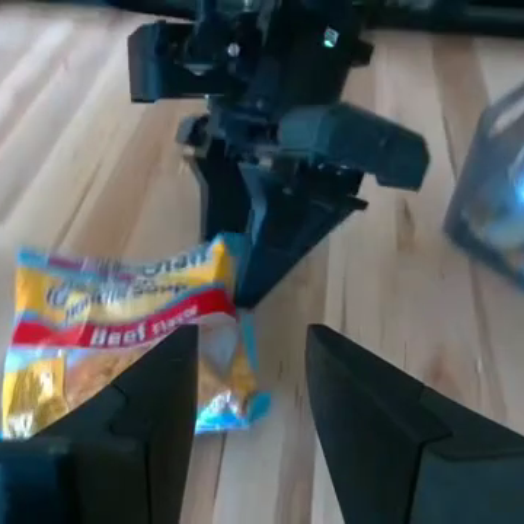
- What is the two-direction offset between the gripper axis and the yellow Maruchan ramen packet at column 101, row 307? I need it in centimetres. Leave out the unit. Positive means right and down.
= [-6.8, 4.6]
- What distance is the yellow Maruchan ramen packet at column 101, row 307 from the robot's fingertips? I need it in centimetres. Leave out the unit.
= 14.5
